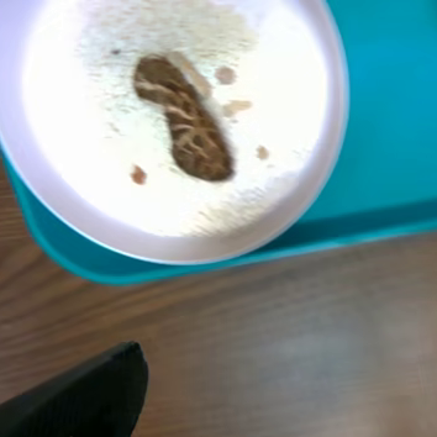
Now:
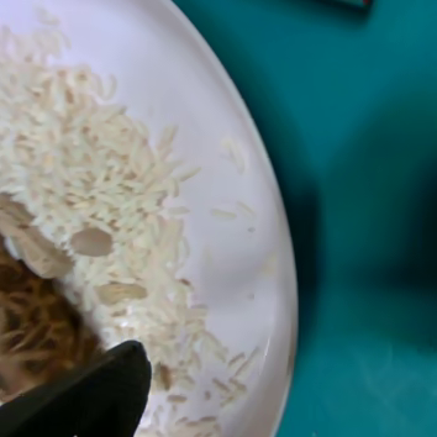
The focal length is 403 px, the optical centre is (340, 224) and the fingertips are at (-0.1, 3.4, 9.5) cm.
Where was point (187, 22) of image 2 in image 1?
out of view
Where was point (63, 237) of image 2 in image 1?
[210, 73]
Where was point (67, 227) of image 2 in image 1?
[212, 68]
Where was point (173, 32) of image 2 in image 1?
out of view
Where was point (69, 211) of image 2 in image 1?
[214, 59]
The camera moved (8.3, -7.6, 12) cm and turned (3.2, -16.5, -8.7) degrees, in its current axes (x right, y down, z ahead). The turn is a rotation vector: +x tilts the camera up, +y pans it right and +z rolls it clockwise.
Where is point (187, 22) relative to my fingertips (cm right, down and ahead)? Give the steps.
Match in image 1: out of view, so can't triangulate
Estimated depth ≈ 10.1 cm
Right of the camera = (x - centre x) · depth / focal length = (187 - 340) · 10.1 / 403 = -3.8 cm
Down from the camera = (y - centre y) · depth / focal length = (22 - 224) · 10.1 / 403 = -5.1 cm
From the fingertips = (right, down, depth) - fingertips = (-3.8, -5.1, 10.1) - (-0.1, 3.4, 9.5) = (-3.7, -8.5, 0.6) cm
Between the fingers? no
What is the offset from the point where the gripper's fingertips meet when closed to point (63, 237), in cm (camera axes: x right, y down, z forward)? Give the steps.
Match in image 1: (210, 73)
Lens distortion: small
Without the rotation = (210, 73) rotated by (-3.2, 16.5, 8.7) degrees = (352, 95)
Disparity in x = 352 - 63 = 289 px
Pixels from centre = 352 - 340 = 12 px
Depth = (focal length · move right - pixels from centre · move ahead) / disparity = (403 · 8.3 - 12 · 12) / 289 = (3344.9 - 144) / 289 = 3200.9 / 289 = 11.1 cm
Right of the camera = (x - centre x) · depth / focal length = (63 - 340) · 11.1 / 403 = -7.6 cm
Down from the camera = (y - centre y) · depth / focal length = (237 - 224) · 11.1 / 403 = 0.4 cm
From the fingertips = (right, down, depth) - fingertips = (-7.6, 0.4, 11.1) - (-0.1, 3.4, 9.5) = (-7.5, -3.0, 1.6) cm
Between the fingers? no
